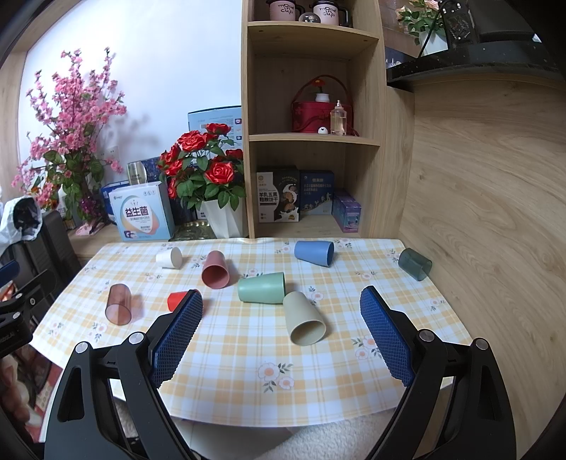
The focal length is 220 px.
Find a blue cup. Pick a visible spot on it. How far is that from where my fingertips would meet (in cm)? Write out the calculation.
Where the fingertips would meet: pixel (281, 295), depth ≈ 12.9 cm
Blue cup: pixel (319, 253), depth ≈ 61.4 cm
Ahead = object depth - fingertip depth = 61.4 - 12.9 = 48.5 cm
Right of the fingertips ≈ 11.2 cm
Down from the fingertips ≈ 1.4 cm
Straight-line distance = sqrt(ahead^2 + right^2 + down^2) = sqrt(48.5^2 + 11.2^2 + 1.4^2) = 49.8 cm
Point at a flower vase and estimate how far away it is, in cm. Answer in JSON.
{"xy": [226, 222], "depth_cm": 73.8}
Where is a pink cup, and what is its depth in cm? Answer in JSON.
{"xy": [215, 277], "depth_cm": 57.7}
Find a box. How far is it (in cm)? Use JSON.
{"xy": [317, 184], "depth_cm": 96.2}
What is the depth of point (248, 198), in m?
0.68
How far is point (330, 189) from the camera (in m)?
0.98
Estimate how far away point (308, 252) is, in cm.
63.2
